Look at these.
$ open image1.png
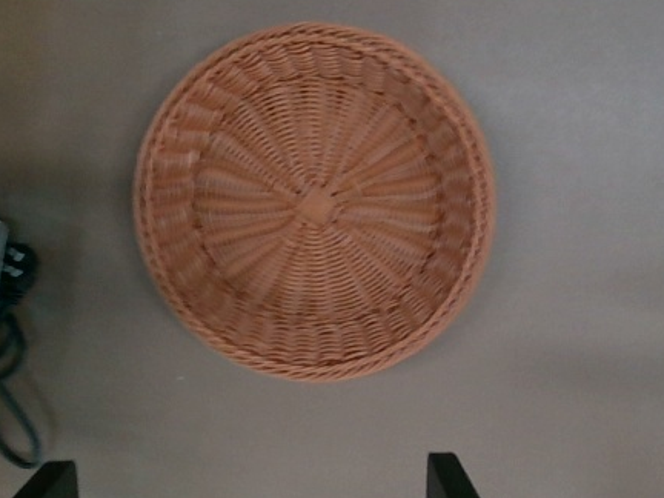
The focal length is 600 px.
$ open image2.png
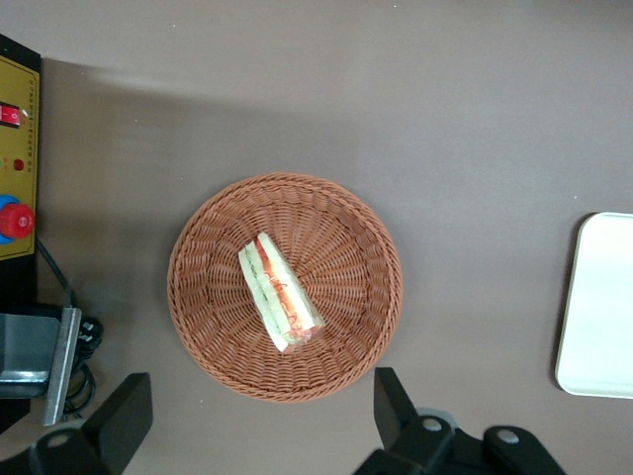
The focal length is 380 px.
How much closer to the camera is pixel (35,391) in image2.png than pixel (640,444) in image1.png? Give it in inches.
3.3
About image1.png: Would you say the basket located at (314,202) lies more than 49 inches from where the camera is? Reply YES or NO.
NO.
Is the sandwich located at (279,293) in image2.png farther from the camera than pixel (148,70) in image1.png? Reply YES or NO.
NO.
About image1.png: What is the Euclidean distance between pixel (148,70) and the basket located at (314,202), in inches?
7.3
